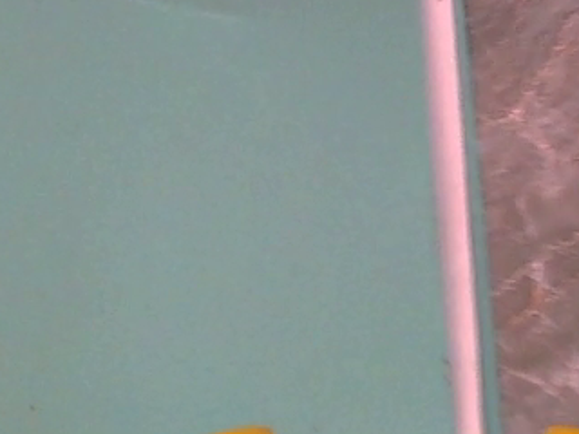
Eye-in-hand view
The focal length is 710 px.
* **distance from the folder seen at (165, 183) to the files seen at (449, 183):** 100 mm.
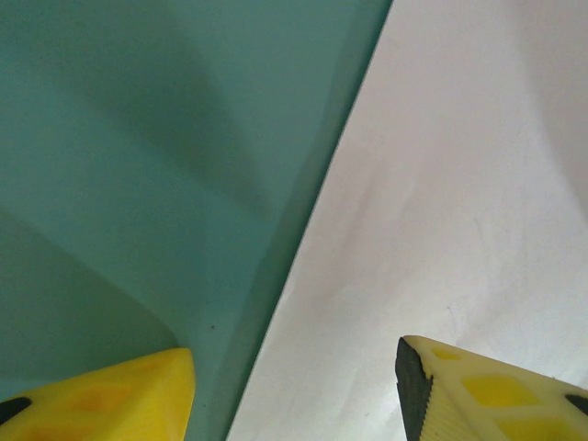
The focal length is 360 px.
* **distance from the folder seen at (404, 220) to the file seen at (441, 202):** 13 mm.
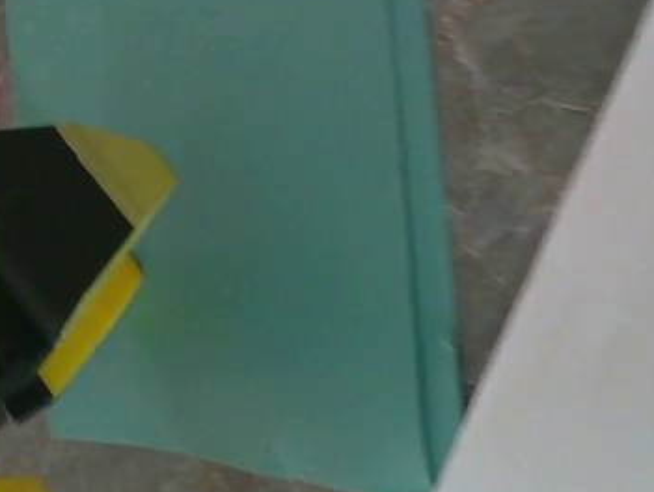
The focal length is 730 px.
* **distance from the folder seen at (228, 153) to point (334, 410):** 103 mm.
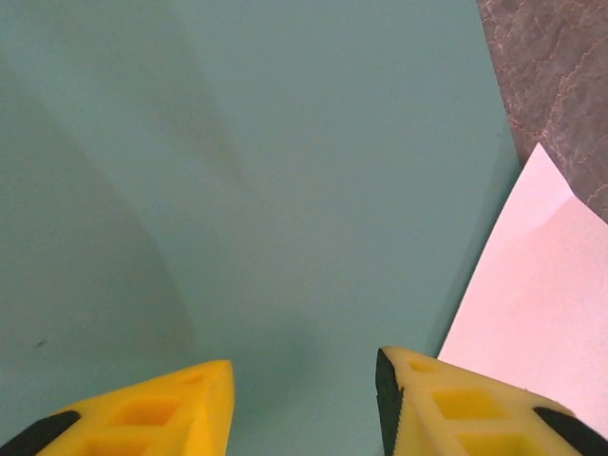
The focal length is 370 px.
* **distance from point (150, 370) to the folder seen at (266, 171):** 64 mm.
